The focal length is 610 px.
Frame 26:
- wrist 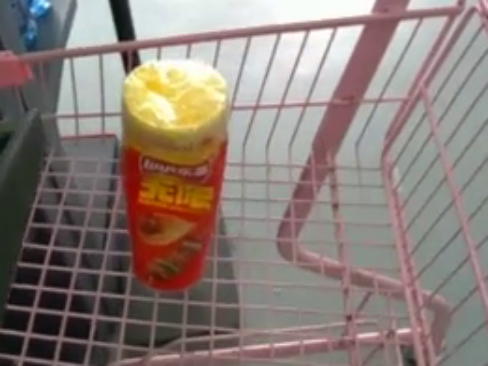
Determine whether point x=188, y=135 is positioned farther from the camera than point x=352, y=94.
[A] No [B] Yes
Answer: A
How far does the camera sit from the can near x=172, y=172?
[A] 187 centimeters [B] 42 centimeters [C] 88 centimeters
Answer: B
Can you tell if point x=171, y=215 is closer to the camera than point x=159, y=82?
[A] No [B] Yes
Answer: A
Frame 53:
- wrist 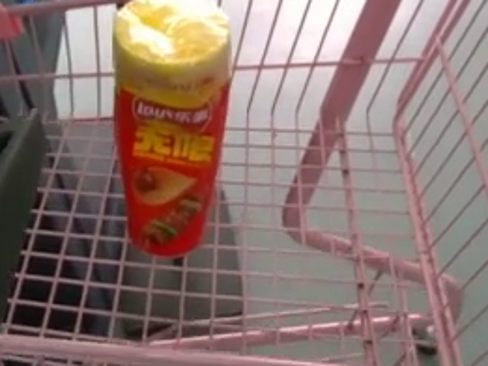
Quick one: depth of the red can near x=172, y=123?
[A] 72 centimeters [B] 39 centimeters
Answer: B
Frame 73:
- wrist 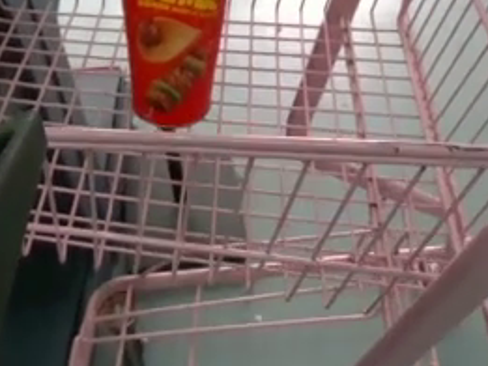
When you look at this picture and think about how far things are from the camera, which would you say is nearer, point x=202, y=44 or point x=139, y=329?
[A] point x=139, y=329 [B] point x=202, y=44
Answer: B
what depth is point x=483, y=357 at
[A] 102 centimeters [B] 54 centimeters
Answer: A
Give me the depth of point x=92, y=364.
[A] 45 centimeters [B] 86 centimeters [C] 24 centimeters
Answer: B
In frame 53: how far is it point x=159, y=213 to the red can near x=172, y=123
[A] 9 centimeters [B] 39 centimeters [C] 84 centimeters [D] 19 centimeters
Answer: A
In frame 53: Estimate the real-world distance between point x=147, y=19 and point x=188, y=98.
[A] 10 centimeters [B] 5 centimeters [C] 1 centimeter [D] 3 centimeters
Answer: B
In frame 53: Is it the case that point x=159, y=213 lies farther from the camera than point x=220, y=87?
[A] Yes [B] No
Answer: A
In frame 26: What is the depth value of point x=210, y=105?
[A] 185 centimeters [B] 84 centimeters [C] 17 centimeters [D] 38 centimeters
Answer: D
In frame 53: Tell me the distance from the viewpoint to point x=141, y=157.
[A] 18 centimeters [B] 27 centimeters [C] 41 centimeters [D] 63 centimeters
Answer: C
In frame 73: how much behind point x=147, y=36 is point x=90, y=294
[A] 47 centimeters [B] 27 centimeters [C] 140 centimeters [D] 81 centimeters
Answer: A
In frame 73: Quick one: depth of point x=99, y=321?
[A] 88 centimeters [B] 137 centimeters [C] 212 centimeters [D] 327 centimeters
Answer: A
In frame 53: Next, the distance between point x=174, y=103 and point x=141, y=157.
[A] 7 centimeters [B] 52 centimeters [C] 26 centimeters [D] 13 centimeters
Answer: A
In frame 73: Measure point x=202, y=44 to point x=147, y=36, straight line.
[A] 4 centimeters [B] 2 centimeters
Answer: A
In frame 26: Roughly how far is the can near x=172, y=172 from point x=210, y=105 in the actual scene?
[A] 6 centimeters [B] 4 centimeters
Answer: A
